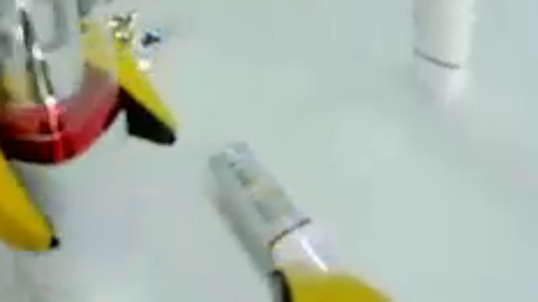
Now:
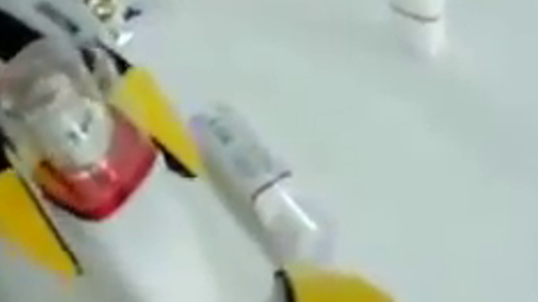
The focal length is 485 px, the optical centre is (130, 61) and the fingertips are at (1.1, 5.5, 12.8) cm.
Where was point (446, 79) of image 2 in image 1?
[465, 124]
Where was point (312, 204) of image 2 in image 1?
[329, 250]
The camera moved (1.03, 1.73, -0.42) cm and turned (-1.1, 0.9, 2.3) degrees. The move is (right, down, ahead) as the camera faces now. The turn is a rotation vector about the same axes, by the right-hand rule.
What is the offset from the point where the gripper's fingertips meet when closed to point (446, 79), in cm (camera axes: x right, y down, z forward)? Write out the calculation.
In image 1: (465, 124)
Lens distortion: too large to triangulate
Depth ≈ 27.7 cm
Right of the camera ≈ 21.4 cm
Down from the camera ≈ 1.2 cm
From the fingertips = (right, down, depth) - fingertips = (21.4, 1.2, 27.7) - (1.1, 5.5, 12.8) = (20.3, -4.3, 14.9) cm
Would the fingertips close on that exact spot? no
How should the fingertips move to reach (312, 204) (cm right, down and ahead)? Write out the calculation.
In image 1: (329, 250)
Lens distortion: too large to triangulate
Depth ≈ 24.3 cm
Right of the camera ≈ 9.9 cm
Down from the camera ≈ 7.8 cm
From the fingertips = (right, down, depth) - fingertips = (9.9, 7.8, 24.3) - (1.1, 5.5, 12.8) = (8.8, 2.3, 11.5) cm
Would the fingertips close on that exact spot? no
